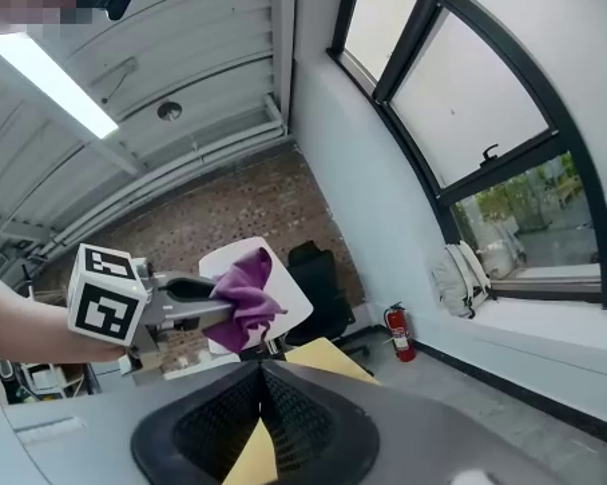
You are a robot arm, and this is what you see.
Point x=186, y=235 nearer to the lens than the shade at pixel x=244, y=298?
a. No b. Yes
a. No
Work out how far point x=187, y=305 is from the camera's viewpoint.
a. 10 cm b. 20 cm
b. 20 cm
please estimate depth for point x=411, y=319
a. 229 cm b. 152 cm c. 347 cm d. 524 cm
b. 152 cm
